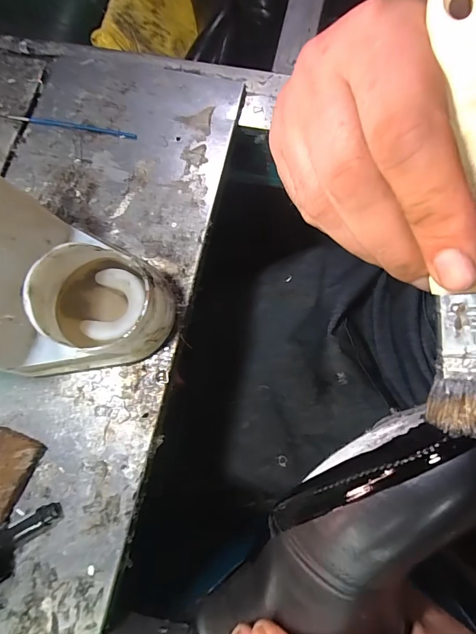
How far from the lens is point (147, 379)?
36.1cm

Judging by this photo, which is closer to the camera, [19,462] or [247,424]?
[19,462]

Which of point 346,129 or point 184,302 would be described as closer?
point 346,129

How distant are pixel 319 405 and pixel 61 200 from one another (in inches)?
14.97

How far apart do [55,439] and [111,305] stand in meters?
0.128

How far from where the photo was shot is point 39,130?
427 mm

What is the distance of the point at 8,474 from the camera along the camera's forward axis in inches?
13.55

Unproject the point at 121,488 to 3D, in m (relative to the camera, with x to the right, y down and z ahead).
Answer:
(-0.098, 0.146, 0.345)

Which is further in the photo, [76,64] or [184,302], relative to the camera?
[76,64]

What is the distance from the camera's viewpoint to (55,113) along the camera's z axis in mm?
432

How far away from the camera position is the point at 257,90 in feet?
1.387

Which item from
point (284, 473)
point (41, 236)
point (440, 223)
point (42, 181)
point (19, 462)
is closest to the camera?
point (440, 223)

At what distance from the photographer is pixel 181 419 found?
550 mm

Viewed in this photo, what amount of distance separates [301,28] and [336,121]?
0.451 meters

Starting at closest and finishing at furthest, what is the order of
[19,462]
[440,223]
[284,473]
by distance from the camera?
[440,223] < [19,462] < [284,473]

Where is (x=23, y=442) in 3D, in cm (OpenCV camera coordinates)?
(-18.3, 10.6, 34.9)

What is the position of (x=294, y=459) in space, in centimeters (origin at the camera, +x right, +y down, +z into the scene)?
(7.8, 18.5, 49.6)

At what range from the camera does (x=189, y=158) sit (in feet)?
1.323

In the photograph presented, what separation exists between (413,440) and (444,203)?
8.1cm

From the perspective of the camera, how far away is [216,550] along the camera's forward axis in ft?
1.577

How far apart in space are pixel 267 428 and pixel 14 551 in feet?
0.991

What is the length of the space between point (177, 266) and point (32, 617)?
0.311 metres

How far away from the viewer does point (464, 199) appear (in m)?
0.091
